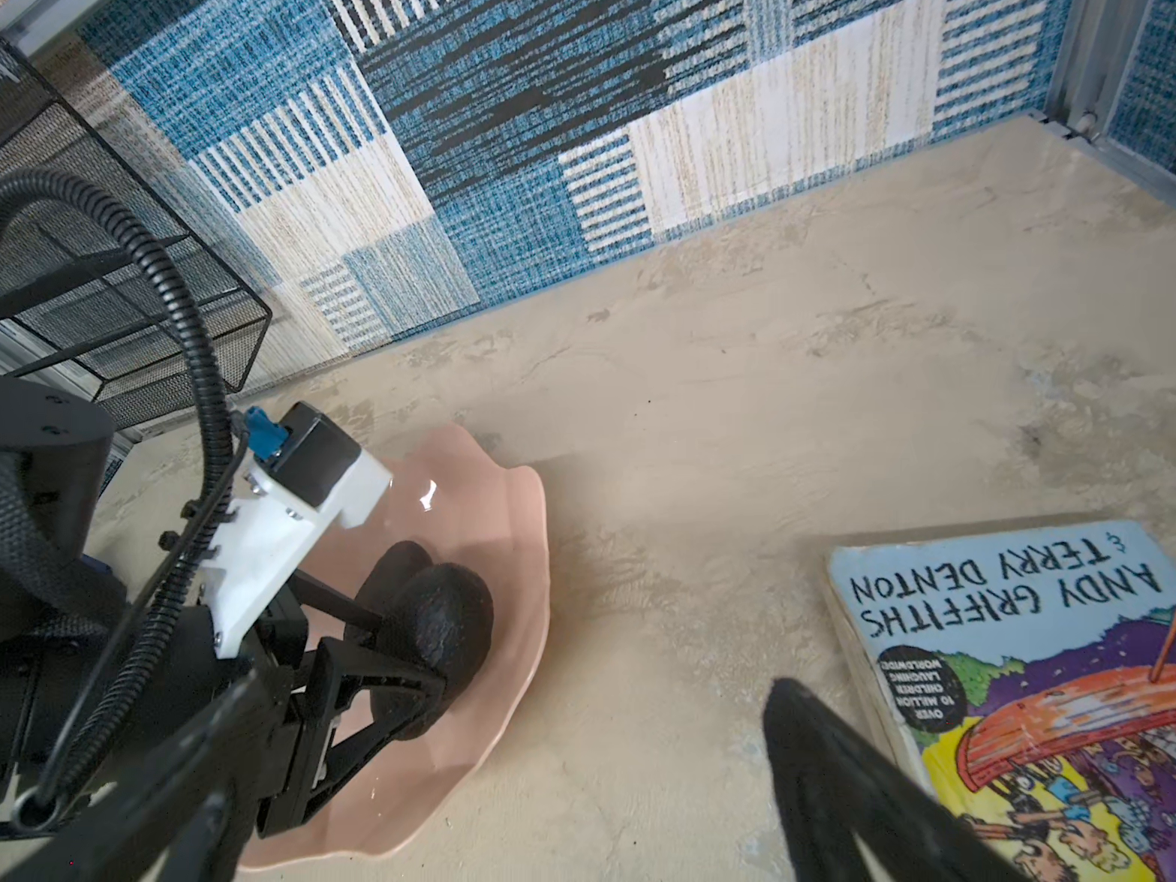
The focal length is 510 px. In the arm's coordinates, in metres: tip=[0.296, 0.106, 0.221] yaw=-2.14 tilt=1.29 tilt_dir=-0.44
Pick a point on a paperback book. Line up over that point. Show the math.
Paperback book: at (1053, 684)
Spot straight below the gripper: (703, 862)
Offset right in the picture ≈ 0.152 m
Offset up in the picture ≈ 0.041 m
Picture right, in the arm's axes = (cos(yaw), sin(yaw)) = (cos(-2.14), sin(-2.14)) = (-0.539, -0.842)
Picture up, in the arm's axes = (-sin(yaw), cos(yaw)) = (0.842, -0.539)
Move = offset right × picture right + offset up × picture up = 0.152 × (-0.539, -0.842) + 0.041 × (0.842, -0.539) = (-0.047, -0.150) m
Target = tip + move = (0.296, 0.106) + (-0.047, -0.150) = (0.249, -0.044) m
Distance to move = √((-0.047)² + (-0.150)²) = 0.157 m
Already lined up (within 0.02 m)? 0.157 ≥ 0.02, so no
